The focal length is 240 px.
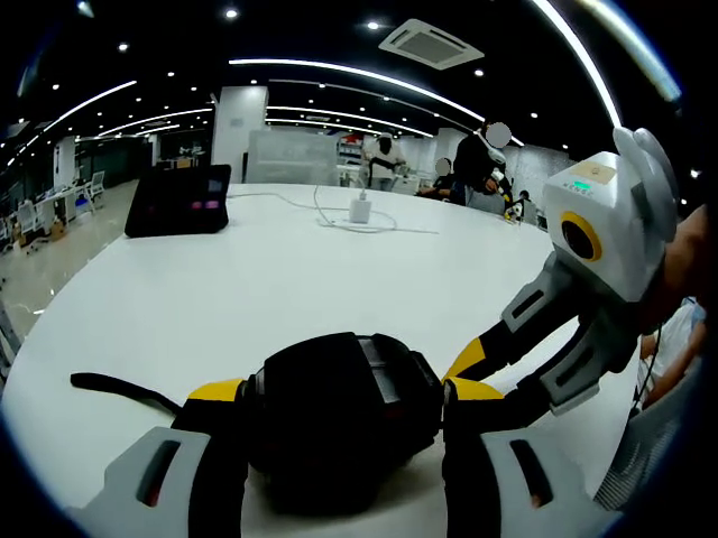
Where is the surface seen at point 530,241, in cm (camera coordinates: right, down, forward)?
(77.9, -13.9, 82.5)

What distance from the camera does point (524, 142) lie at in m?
4.313

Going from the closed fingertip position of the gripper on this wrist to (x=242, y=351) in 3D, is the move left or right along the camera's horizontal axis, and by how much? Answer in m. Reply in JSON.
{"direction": "left", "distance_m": 0.096}

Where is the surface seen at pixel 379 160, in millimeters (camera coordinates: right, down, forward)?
(309, -1295, 2512)

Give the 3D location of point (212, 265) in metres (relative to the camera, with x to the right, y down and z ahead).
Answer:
(-0.195, -0.011, 0.290)

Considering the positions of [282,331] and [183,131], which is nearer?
[282,331]

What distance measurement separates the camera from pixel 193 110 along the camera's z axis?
3.494 m

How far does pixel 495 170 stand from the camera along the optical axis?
1.286 m

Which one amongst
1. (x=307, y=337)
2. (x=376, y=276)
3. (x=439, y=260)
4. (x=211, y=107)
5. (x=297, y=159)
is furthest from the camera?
(x=211, y=107)

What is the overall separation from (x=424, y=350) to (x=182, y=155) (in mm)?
6024

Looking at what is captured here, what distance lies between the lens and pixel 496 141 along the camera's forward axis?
126.1cm

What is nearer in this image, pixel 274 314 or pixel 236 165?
pixel 274 314

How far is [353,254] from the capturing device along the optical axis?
382 millimetres

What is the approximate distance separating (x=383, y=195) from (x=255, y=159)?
65.1 centimetres

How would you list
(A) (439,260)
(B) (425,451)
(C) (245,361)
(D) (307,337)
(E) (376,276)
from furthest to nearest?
(A) (439,260) > (E) (376,276) > (D) (307,337) > (C) (245,361) > (B) (425,451)

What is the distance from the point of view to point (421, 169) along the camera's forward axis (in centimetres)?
569.3

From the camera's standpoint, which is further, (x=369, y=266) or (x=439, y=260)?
(x=439, y=260)

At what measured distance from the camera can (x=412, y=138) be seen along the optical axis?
559.0 centimetres

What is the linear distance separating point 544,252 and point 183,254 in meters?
1.088

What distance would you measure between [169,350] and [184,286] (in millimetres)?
107

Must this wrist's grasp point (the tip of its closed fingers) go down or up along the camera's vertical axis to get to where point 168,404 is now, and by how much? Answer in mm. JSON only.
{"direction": "down", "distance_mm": 26}

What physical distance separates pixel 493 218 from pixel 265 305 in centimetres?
132.9

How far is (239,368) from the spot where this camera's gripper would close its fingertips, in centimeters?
10.4

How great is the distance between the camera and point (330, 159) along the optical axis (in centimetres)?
112.5

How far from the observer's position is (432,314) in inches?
10.36

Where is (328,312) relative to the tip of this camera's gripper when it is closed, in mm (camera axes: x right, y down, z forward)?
(-29, -18, 128)

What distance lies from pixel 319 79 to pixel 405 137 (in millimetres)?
2968
